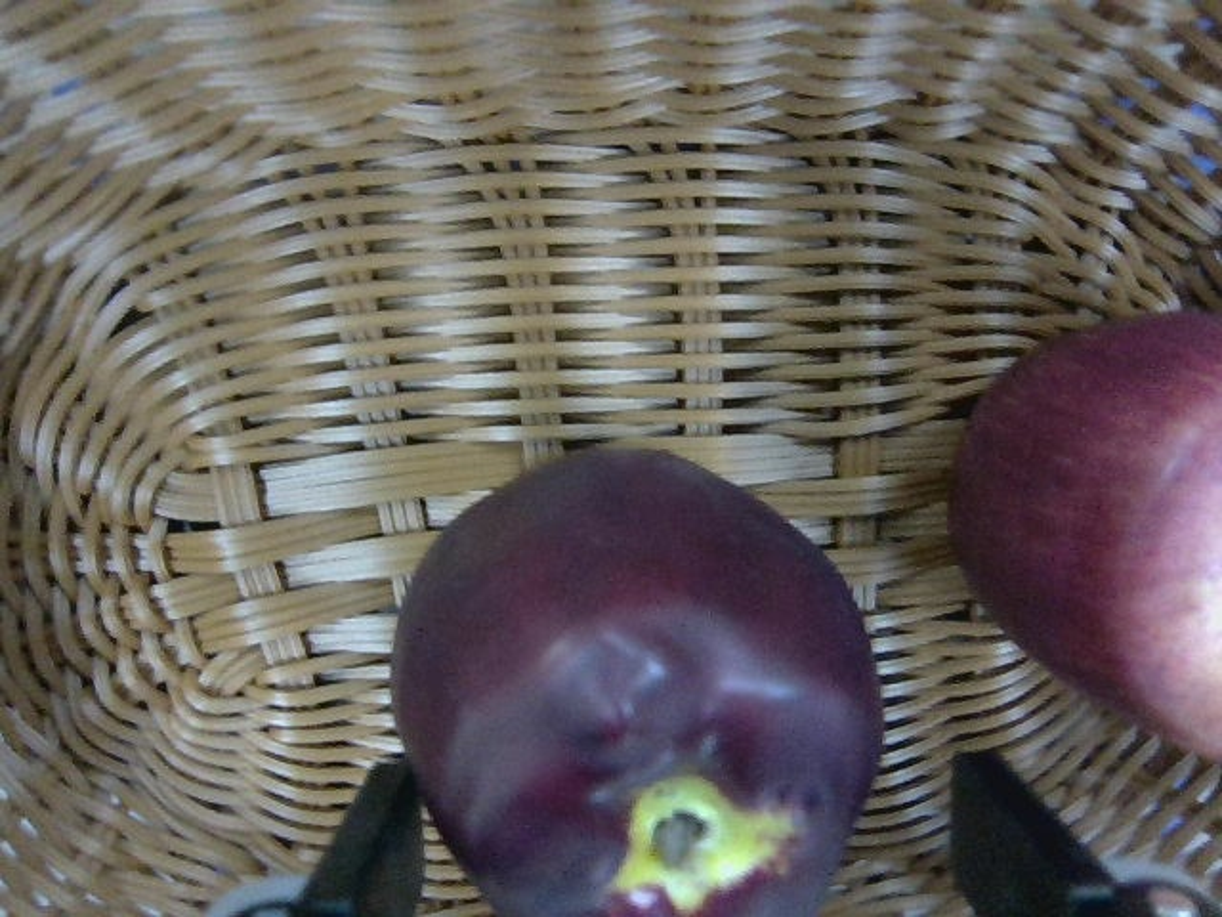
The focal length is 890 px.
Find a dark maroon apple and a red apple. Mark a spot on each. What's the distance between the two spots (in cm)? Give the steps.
Dark maroon apple: at (642, 671), depth ≈ 11.1 cm
Red apple: at (1108, 518), depth ≈ 13.9 cm
Offset across the image ≈ 7.6 cm
Depth offset = 13.9 − 11.1 = 2.8 cm
Straight-line distance = √(offset across the image² + depth offset²) = √(7.6² + 2.8²) = 8.1 cm
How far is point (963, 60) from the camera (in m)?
0.17
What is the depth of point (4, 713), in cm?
18.3
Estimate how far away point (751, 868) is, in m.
0.11
